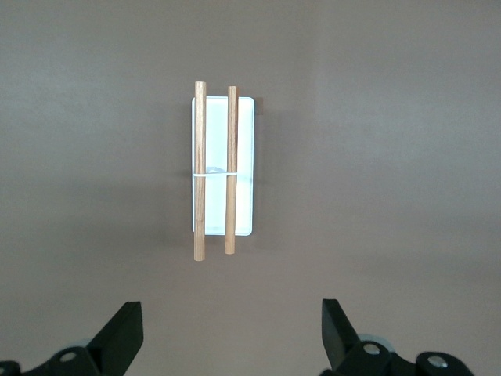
Along the gripper's pointing direction, would the rack seen at (243, 168) lie beyond a 9.5 in advance? Reply YES or NO.
YES
in gripper frame, up/down to the rack seen at (243, 168) in inches?
2.8 in up
